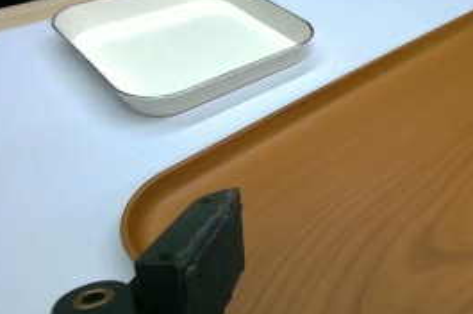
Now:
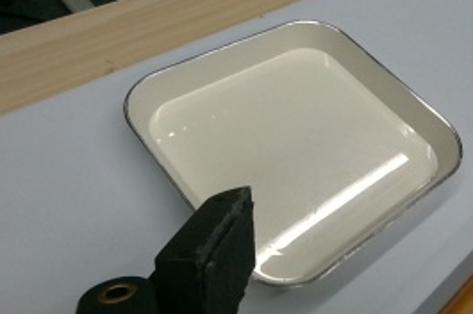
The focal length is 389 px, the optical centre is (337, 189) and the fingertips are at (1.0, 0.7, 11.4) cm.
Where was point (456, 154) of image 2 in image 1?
[307, 33]
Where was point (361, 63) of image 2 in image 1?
out of view
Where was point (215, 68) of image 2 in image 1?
[130, 7]
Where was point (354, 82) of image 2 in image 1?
[240, 14]
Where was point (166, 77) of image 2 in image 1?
[88, 9]
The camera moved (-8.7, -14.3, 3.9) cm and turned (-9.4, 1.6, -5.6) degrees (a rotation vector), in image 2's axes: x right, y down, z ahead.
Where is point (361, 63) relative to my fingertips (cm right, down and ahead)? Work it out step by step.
Same point in image 1: out of view, so can't triangulate
Estimated depth ≈ 26.8 cm
Right of the camera = (x - centre x) · depth / focal length = (361 - 337) · 26.8 / 389 = 1.7 cm
Down from the camera = (y - centre y) · depth / focal length = (63 - 189) · 26.8 / 389 = -8.7 cm
Offset = (right, down, depth) - fingertips = (1.7, -8.7, 26.8) - (1.0, 0.7, 11.4) = (0.7, -9.4, 15.4) cm
Between the fingers? no
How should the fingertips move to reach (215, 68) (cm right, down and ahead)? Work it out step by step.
Same point in image 1: (130, 7)
Lens distortion: small
Without the rotation = (130, 7) rotated by (9.4, -1.6, 5.6) degrees = (118, -105)
Disparity in y = -105 - 68 = -173 px
Pixels from centre = -105 - 189 = -294 px
Depth = (focal length · move down - pixels from centre · move ahead) / disparity = (389 · (-14.3) - (-294) · 3.9) / (-173) = (-5562.7 - (-1146.6)) / (-173) = -4416.1 / (-173) = 25.5 cm
Right of the camera = (x - centre x) · depth / focal length = (215 - 337) · 25.5 / 389 = -8.0 cm
Down from the camera = (y - centre y) · depth / focal length = (68 - 189) · 25.5 / 389 = -7.9 cm
Offset = (right, down, depth) - fingertips = (-8.0, -7.9, 25.5) - (1.0, 0.7, 11.4) = (-9.0, -8.6, 14.1) cm
Between the fingers? no
